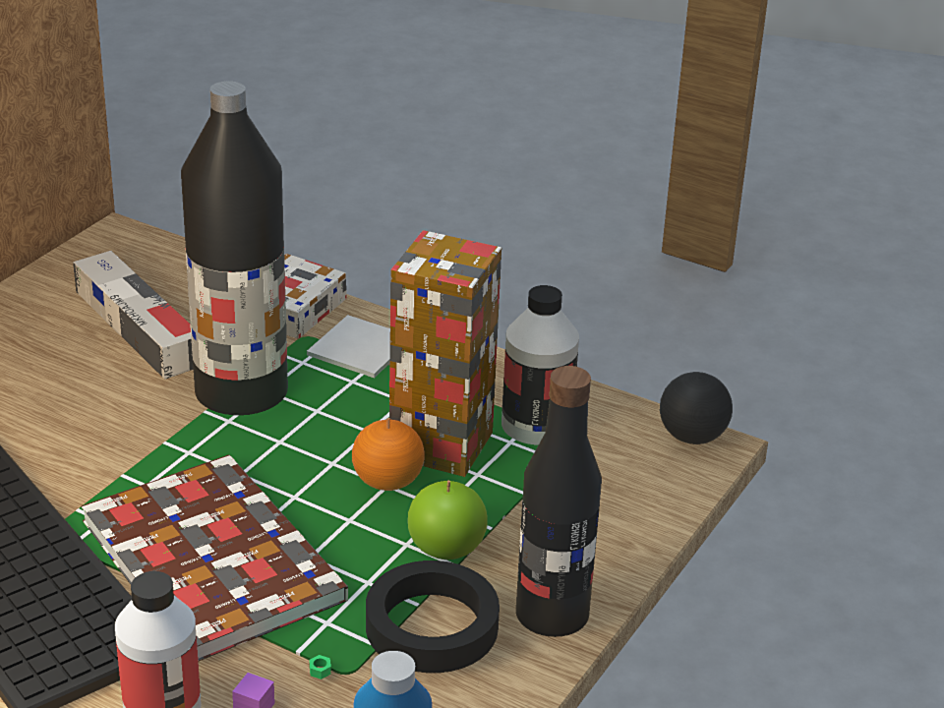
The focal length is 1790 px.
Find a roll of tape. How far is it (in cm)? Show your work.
Pixel: (440, 584)
Opposite edges: (366, 616), (499, 616)
Span in pixels = 499 - 366 = 133 px
Real span ≈ 10.4 cm
Distance = focal length * real span / span in pixels = 1790 * 10.4 / 133 = 140.0 cm
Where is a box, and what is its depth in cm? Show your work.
Pixel: (136, 313)
Opposite edges: (117, 332), (155, 293)
Span in pixels = sqrt((155 - 117)^2 + (332 - 293)^2) = 54 px
Real span ≈ 5.4 cm
Distance = focal length * real span / span in pixels = 1790 * 5.4 / 54 = 179.0 cm
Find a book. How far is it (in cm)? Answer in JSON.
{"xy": [217, 552], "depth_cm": 147.2}
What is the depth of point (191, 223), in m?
1.565
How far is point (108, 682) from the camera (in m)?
1.362
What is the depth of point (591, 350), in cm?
334.0
